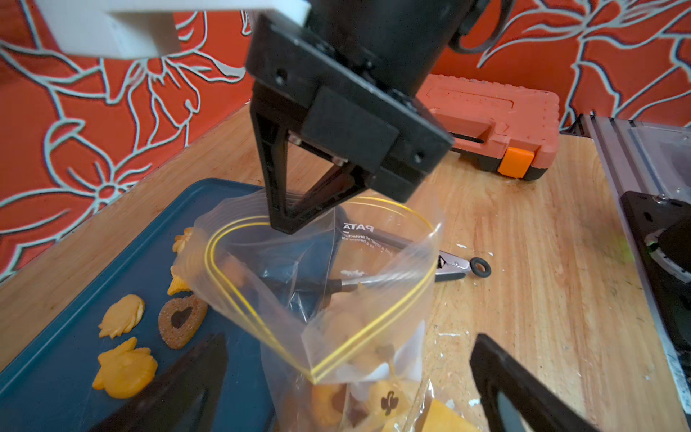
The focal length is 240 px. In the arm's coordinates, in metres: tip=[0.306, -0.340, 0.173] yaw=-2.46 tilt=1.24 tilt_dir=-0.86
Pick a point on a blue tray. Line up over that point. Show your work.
Blue tray: pixel (73, 408)
Where the gripper would land: (365, 405)
Offset right in the picture: about -0.259 m
Offset up in the picture: about -0.001 m
Picture right, in the arm's axes = (cos(yaw), sin(yaw)) = (cos(-2.46), sin(-2.46)) = (-0.777, -0.630)
Picture up, in the arm's axes = (-sin(yaw), cos(yaw)) = (0.630, -0.777)
Move = offset right * picture right + offset up * picture up = -0.259 * (-0.777, -0.630) + (-0.001) * (0.630, -0.777) = (0.201, 0.164) m
Target = tip + move = (0.306, -0.340) + (0.201, 0.164) = (0.507, -0.176) m
Distance to move = sqrt(0.201^2 + 0.164^2) = 0.259 m
Already lined up (within 0.02 m)? 0.259 >= 0.02, so no
